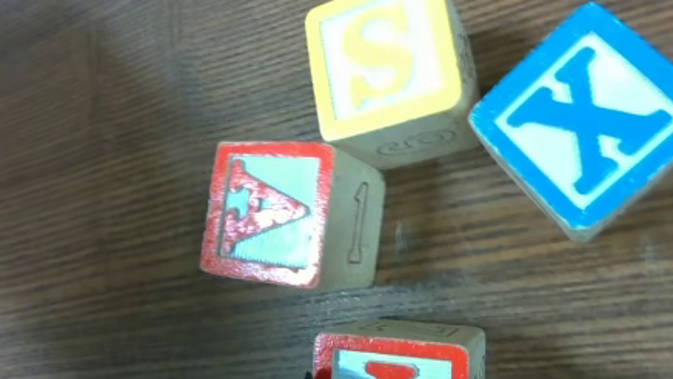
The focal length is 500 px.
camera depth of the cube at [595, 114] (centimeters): 8.4
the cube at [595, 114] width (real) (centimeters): 3.1
